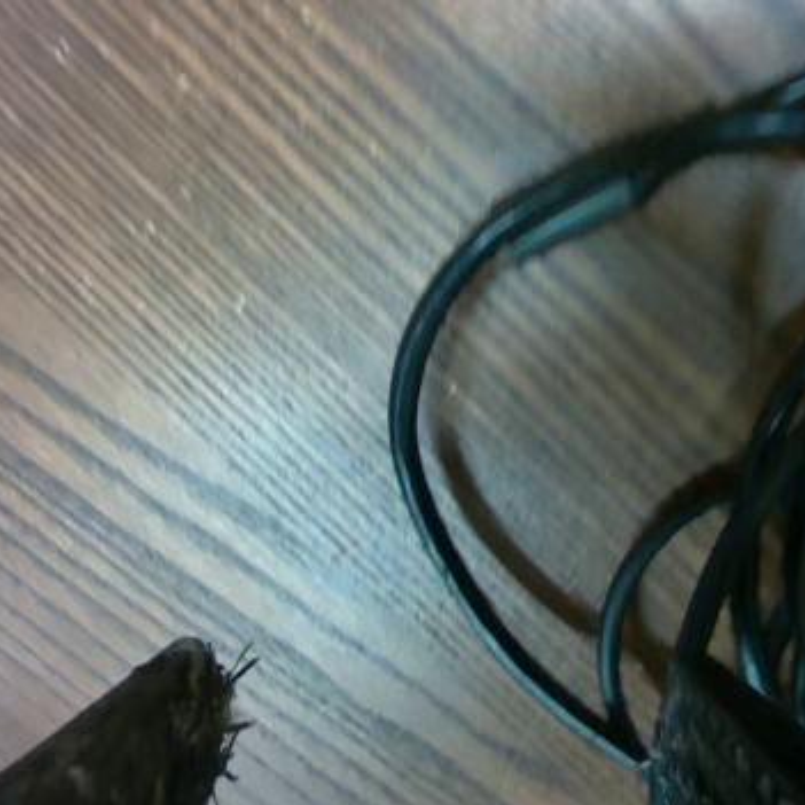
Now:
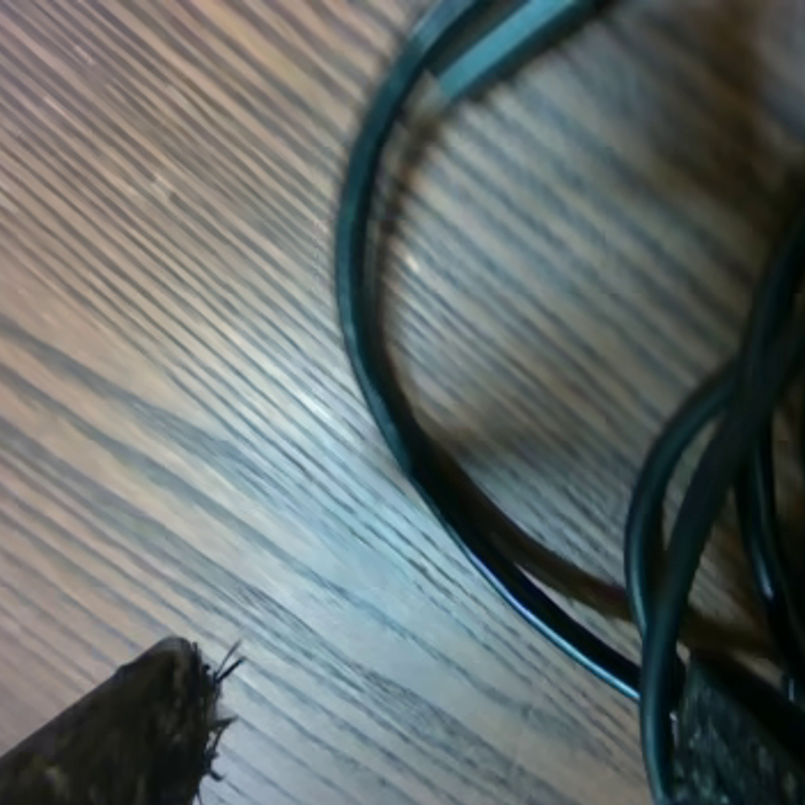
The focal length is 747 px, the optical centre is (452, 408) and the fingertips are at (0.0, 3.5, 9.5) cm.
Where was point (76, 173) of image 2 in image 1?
[165, 285]
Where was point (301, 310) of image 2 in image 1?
[353, 416]
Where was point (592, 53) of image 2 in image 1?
[609, 247]
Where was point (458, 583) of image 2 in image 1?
[465, 646]
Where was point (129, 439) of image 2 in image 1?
[179, 507]
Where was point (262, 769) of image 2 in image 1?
[265, 799]
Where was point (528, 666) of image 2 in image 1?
[517, 717]
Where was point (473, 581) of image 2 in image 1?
[478, 645]
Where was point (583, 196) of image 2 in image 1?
[594, 351]
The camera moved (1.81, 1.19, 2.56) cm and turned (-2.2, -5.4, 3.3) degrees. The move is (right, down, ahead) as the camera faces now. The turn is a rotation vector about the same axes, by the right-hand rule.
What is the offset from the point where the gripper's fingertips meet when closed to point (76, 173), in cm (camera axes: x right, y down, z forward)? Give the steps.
In image 1: (165, 285)
Lens distortion: small
Without the rotation = (165, 285) rotated by (2.2, 5.4, -3.3) degrees = (234, 274)
Shift in x = 234 − 76 = 158 px
Pixels from centre = 234 − 452 = -218 px
Depth = (focal length × move right − pixels from centre × move ahead) ÷ shift = (747 × 1.81 − (-218) × 2.56) ÷ 158 = (1352.07 − (-558.08)) ÷ 158 = 1910.15 ÷ 158 = 12.1 cm
Right of the camera = (x − centre x) × depth ÷ focal length = (76 − 452) × 12.1 ÷ 747 = -6.1 cm
Down from the camera = (y − centre y) × depth ÷ focal length = (173 − 408) × 12.1 ÷ 747 = -3.8 cm
Offset = (right, down, depth) − fingertips = (-6.1, -3.8, 12.1) − (0.0, 3.5, 9.5) = (-6.1, -7.3, 2.6) cm
Between the fingers? no
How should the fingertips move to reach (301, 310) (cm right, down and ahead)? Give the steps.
In image 1: (353, 416)
Lens distortion: small
Without the rotation = (353, 416) rotated by (2.2, 5.4, -3.3) degrees = (424, 391)
Shift in x = 424 − 301 = 123 px
Pixels from centre = 424 − 452 = -28 px
Depth = (focal length × move right − pixels from centre × move ahead) ÷ shift = (747 × 1.81 − (-28) × 2.56) ÷ 123 = (1352.07 − (-71.68)) ÷ 123 = 1423.75 ÷ 123 = 11.6 cm
Right of the camera = (x − centre x) × depth ÷ focal length = (301 − 452) × 11.6 ÷ 747 = -2.3 cm
Down from the camera = (y − centre y) × depth ÷ focal length = (310 − 408) × 11.6 ÷ 747 = -1.5 cm
Offset = (right, down, depth) − fingertips = (-2.3, -1.5, 11.6) − (0.0, 3.5, 9.5) = (-2.3, -5.0, 2.1) cm
Between the fingers? no
